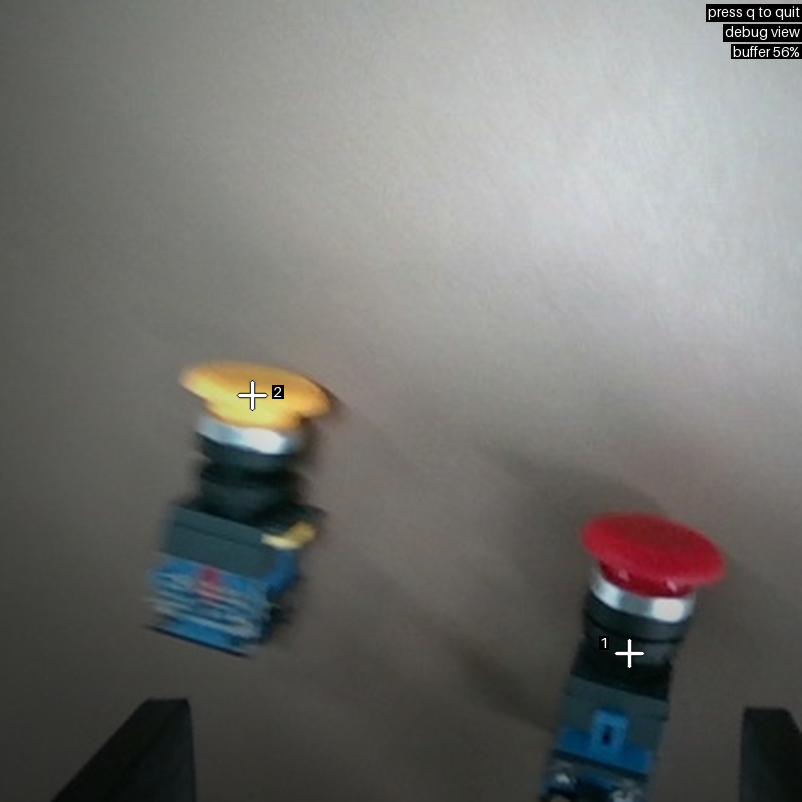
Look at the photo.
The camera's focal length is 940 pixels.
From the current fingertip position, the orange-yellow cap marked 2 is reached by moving 2.7 inches to the left, 1.8 inches up and 4.1 inches forward.
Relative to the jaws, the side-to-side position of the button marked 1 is 1.4 inches to the right.
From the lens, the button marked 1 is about 9.8 inches away.
